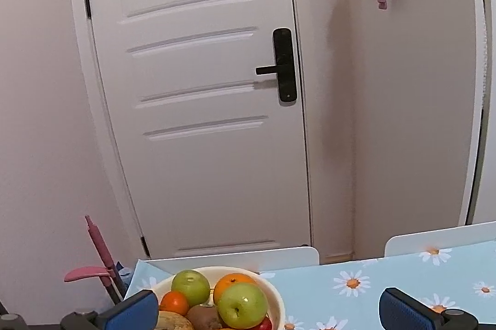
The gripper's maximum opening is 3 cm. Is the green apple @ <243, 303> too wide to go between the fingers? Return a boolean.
true
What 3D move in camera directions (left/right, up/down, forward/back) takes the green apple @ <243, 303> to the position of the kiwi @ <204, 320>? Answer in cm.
4.6 cm left / 2.6 cm down / 1.7 cm forward
